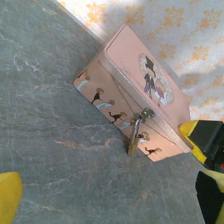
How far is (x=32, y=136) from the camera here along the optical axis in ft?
0.715

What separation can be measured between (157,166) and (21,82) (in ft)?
1.008

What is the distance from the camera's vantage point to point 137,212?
0.288 metres

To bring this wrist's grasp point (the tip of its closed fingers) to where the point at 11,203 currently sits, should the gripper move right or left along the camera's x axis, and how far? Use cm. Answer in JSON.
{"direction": "left", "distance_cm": 4.6}

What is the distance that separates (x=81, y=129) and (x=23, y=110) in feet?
0.298

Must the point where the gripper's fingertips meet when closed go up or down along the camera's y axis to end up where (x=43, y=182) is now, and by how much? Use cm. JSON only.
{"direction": "down", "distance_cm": 4.4}

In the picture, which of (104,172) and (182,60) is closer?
(104,172)

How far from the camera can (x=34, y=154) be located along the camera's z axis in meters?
0.210

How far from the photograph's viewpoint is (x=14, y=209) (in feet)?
0.291

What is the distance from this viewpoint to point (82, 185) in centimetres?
23.8

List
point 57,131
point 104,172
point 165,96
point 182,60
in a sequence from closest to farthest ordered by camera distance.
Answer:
point 57,131, point 104,172, point 165,96, point 182,60

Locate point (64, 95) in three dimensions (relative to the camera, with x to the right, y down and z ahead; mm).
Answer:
(-76, -26, 290)

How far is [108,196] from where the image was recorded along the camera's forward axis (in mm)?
260

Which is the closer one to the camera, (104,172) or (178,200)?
(104,172)

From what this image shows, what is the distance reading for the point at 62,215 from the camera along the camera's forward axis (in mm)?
201

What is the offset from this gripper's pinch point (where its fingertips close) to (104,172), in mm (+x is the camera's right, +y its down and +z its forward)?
(-9, 56, 183)

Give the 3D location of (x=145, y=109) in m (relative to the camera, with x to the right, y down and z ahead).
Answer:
(0.054, -0.003, 0.304)

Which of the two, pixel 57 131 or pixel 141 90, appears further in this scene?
pixel 141 90

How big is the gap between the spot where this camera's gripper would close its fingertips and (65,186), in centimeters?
14.8

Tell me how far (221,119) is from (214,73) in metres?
0.260

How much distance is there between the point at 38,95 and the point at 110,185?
6.57 inches

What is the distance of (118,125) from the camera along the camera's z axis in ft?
1.134

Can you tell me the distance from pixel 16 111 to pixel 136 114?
186 millimetres

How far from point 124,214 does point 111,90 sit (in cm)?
18.7

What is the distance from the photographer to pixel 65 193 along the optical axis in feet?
0.709

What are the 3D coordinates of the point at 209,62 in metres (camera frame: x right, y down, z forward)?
(0.292, -0.147, 0.556)

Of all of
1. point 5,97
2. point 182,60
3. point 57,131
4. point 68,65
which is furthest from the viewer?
point 182,60
